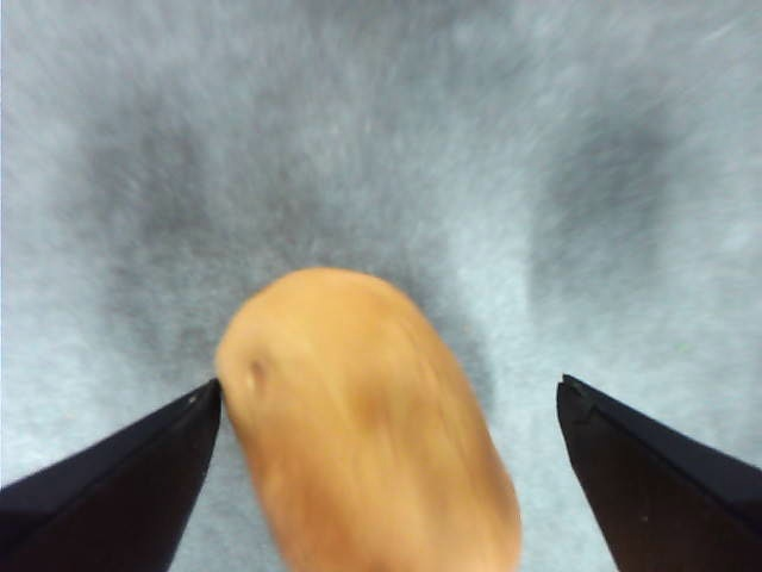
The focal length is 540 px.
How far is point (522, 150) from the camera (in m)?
0.163
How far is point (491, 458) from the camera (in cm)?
13.1
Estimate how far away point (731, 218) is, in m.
0.167
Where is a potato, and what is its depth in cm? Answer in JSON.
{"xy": [379, 476], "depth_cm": 11.5}
